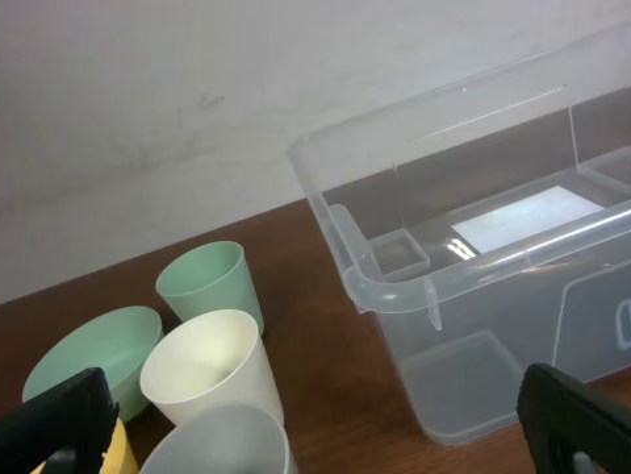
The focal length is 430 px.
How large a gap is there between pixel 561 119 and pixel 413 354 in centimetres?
35.2

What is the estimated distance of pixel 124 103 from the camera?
549 millimetres

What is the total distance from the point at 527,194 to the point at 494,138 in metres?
0.07

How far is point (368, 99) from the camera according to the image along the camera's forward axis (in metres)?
0.59

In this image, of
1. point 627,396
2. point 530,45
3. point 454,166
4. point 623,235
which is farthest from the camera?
point 530,45

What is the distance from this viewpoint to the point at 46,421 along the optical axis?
0.07 meters

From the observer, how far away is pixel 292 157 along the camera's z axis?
38.5cm

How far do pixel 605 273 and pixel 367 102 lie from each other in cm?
43.4

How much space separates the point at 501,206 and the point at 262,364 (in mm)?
318

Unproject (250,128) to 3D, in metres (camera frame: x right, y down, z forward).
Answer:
(-0.088, -0.147, 0.582)

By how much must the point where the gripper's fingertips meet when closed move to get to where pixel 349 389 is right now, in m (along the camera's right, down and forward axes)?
(0.024, 0.077, 0.217)

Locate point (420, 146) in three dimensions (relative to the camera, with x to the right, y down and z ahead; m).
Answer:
(0.104, -0.090, 0.425)

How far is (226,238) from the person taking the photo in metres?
0.59

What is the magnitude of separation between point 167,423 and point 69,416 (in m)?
0.29

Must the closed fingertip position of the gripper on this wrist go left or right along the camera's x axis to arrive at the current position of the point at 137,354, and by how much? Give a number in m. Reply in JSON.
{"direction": "left", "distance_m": 0.174}

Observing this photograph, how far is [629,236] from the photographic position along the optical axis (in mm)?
201

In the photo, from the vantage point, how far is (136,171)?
1.921ft

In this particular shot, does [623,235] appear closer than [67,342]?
Yes

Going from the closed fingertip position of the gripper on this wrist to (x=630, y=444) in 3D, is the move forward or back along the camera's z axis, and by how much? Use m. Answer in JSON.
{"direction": "back", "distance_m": 0.032}

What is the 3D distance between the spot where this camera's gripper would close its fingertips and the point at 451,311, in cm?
12.4

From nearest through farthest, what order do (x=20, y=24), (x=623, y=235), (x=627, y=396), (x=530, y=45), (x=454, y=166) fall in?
1. (x=623, y=235)
2. (x=627, y=396)
3. (x=454, y=166)
4. (x=20, y=24)
5. (x=530, y=45)

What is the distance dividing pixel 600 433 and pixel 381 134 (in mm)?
369

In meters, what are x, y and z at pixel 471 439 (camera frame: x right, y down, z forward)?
(0.094, 0.121, 0.254)

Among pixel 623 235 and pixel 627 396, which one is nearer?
pixel 623 235

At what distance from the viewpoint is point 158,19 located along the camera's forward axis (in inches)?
20.33

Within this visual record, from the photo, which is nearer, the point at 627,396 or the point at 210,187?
the point at 627,396

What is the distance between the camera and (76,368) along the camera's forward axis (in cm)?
39.6
